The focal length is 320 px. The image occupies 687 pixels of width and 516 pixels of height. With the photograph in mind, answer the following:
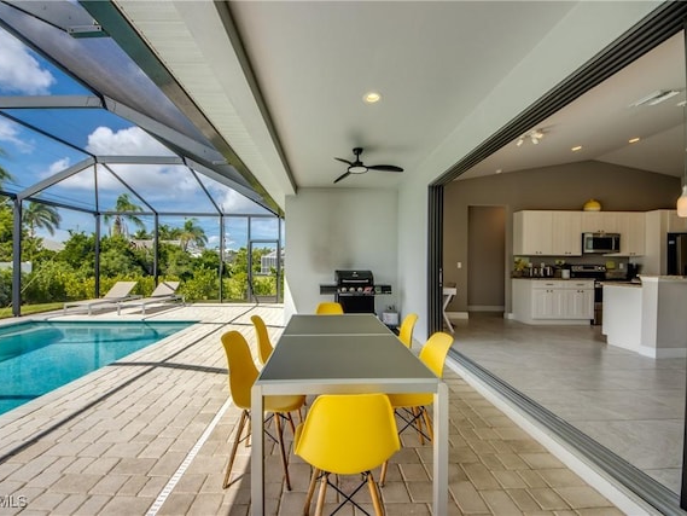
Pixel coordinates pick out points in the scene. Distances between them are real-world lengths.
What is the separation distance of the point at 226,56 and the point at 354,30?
0.85 m

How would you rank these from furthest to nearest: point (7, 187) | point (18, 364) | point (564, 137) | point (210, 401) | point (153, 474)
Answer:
point (7, 187), point (564, 137), point (18, 364), point (210, 401), point (153, 474)

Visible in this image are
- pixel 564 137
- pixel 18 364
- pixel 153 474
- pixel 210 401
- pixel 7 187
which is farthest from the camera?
pixel 7 187

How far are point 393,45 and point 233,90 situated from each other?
48.6 inches

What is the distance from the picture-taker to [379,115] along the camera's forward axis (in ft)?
10.8

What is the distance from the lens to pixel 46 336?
5473 mm

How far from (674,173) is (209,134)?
9.00 m

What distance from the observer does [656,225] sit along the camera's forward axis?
21.6ft

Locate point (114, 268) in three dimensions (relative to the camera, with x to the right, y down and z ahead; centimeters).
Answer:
(-666, 32, 890)

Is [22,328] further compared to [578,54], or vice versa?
[22,328]

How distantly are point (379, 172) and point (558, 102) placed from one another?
3082 mm

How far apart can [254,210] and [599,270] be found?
27.9 feet

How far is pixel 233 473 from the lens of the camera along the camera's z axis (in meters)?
1.92

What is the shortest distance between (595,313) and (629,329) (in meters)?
2.25

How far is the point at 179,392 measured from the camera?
3089mm

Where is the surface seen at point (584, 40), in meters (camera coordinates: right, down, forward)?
(1.38, -1.25, 1.89)

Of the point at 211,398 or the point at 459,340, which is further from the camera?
the point at 459,340

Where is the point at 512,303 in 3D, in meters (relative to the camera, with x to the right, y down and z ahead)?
(3.60, 0.99, 6.98)

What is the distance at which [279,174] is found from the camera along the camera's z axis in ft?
15.8

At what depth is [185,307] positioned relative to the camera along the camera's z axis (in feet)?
28.6

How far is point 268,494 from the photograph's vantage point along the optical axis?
1744mm

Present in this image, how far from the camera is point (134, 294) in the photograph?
9174 mm

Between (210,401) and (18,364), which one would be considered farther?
(18,364)
